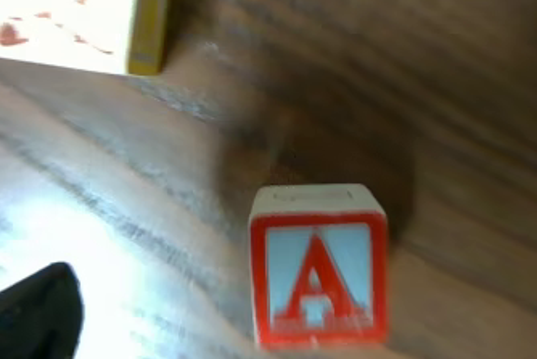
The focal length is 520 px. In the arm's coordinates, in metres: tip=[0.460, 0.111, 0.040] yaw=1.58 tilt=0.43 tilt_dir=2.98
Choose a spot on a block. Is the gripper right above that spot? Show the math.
Block: pixel (315, 222)
Spot straight below the gripper: (310, 277)
Error right in the picture ≈ 0.001 m
Error up in the picture ≈ 0.012 m
Picture right, in the arm's axes = (cos(yaw), sin(yaw)) = (cos(1.58), sin(1.58)) = (-0.009, 1.000)
Picture up, in the arm's axes = (-sin(yaw), cos(yaw)) = (-1.000, -0.009)
Move = error right · picture right + error up · picture up = 0.001 · (-0.009, 1.000) + 0.012 · (-1.000, -0.009) = (-0.012, 0.001) m
Target = tip + move = (0.460, 0.111) + (-0.012, 0.001) = (0.448, 0.112) m
Distance to move = √((-0.012)² + 0.001²) = 0.012 m
Lined up (within 0.02 m)? 0.012 < 0.02, so yes
